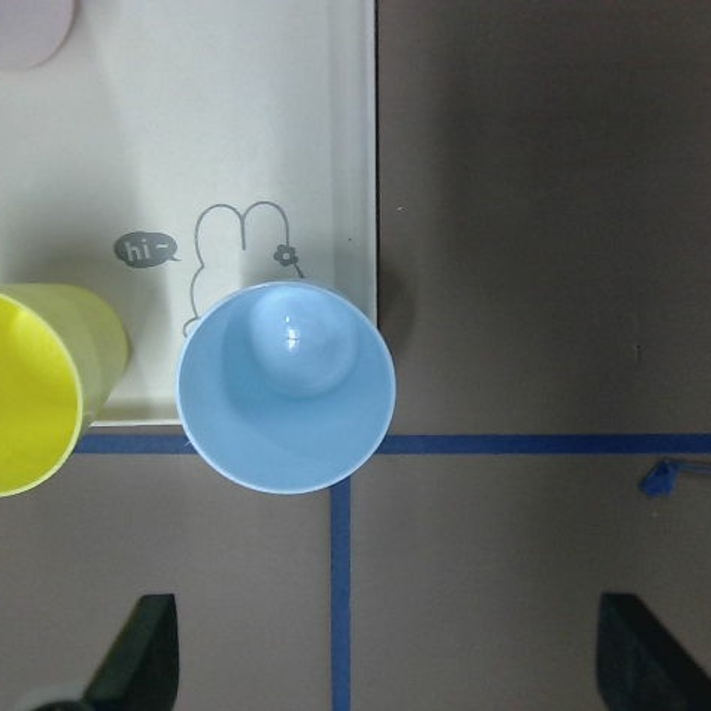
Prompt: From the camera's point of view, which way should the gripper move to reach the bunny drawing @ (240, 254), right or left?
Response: left

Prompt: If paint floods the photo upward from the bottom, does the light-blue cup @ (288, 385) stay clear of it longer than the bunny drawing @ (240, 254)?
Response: no

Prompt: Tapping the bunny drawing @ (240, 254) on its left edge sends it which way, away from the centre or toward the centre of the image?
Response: toward the centre

